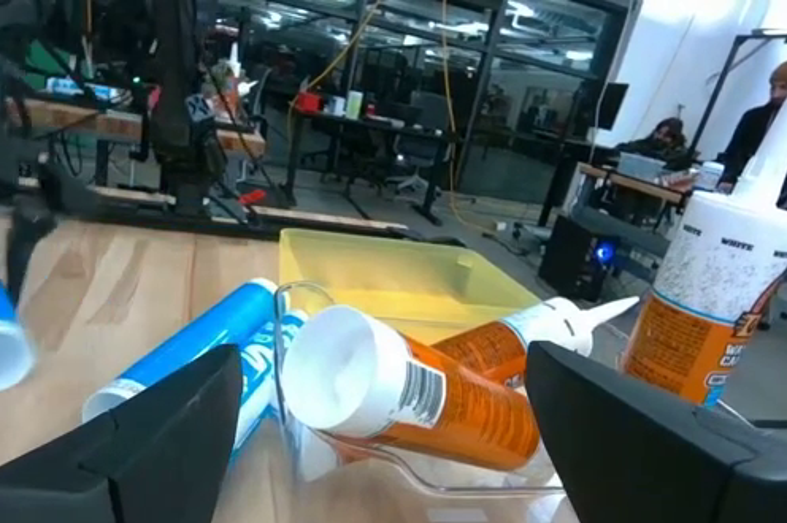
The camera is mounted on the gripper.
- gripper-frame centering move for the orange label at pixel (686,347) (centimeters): right 16 and down 6
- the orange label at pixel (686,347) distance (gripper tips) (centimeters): 21
